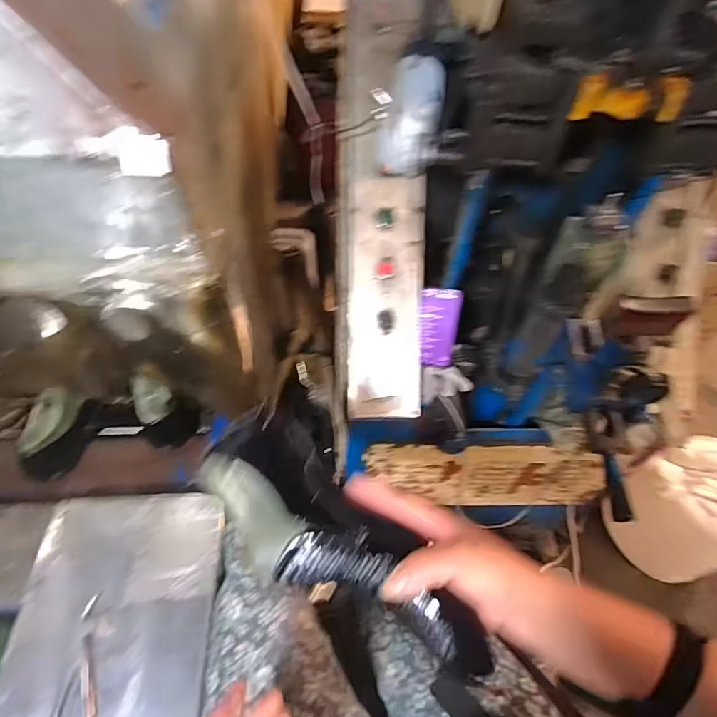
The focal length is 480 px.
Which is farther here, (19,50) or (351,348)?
(351,348)

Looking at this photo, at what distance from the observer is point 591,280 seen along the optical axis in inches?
33.28

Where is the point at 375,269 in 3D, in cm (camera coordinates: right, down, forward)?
(2.9, -15.6, 87.4)

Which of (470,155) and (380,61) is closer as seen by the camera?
(470,155)

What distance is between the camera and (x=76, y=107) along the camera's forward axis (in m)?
0.376

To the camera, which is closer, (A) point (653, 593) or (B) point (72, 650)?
(B) point (72, 650)

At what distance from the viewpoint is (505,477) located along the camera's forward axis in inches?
42.68

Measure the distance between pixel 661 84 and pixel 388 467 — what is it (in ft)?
2.504

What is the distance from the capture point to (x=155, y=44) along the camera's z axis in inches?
16.83

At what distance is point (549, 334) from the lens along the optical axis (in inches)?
31.27

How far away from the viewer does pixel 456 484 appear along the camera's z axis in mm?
1058

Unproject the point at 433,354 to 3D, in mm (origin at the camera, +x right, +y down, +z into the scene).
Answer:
(145, -4, 942)

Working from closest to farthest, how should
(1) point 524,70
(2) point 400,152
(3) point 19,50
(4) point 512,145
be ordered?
(3) point 19,50, (1) point 524,70, (4) point 512,145, (2) point 400,152

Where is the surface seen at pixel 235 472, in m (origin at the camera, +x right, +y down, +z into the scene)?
(-0.102, 0.095, 0.391)

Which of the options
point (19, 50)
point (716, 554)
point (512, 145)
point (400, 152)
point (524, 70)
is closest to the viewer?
point (19, 50)

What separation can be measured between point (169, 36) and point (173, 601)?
588 millimetres

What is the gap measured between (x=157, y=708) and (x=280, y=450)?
0.305 metres

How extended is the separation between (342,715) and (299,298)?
1115 mm

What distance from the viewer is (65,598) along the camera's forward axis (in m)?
0.545

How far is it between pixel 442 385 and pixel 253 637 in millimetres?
594

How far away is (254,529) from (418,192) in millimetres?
670

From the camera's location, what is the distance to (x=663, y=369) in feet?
2.830

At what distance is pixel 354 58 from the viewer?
89.7cm
